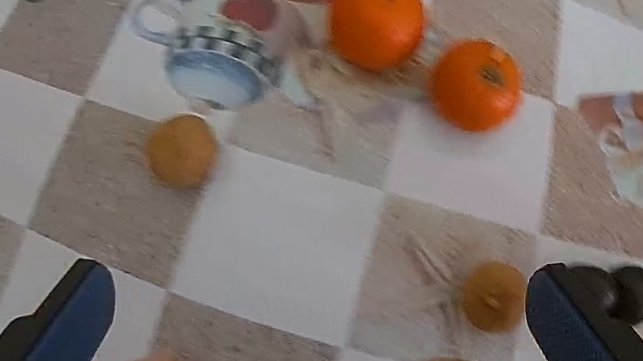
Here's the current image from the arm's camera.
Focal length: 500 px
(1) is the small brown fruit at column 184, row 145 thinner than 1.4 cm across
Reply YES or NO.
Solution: NO.
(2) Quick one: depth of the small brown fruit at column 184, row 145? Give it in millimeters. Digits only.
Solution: 171
